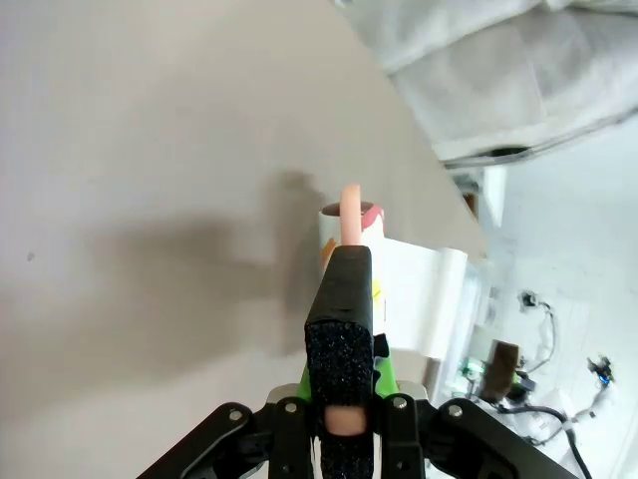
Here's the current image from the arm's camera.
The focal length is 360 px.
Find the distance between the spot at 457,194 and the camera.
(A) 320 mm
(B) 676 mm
(B)
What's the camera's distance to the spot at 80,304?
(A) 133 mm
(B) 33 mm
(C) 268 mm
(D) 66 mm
(A)
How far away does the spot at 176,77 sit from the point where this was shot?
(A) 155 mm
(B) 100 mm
(A)
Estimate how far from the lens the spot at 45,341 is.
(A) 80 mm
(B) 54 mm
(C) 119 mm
(C)
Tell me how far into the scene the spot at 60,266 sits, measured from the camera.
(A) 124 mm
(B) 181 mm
(A)
